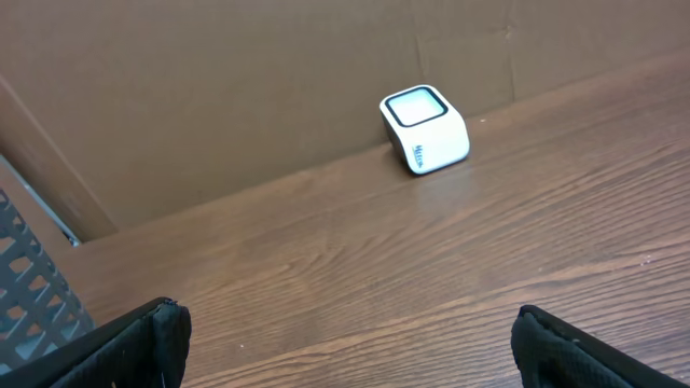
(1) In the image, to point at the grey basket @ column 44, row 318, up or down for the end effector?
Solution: Down.
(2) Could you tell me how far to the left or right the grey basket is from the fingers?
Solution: Left by 24.0 centimeters.
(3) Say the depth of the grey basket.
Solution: 27.7 centimeters.
